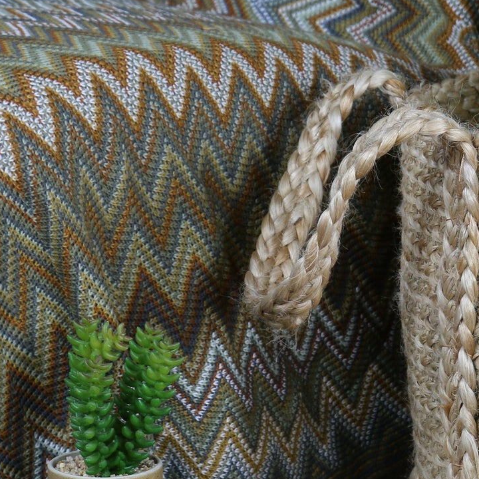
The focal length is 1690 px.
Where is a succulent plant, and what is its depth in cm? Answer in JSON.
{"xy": [124, 407], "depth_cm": 94.9}
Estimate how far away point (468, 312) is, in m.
0.982
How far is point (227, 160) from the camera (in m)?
1.093
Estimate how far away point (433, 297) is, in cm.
102.5
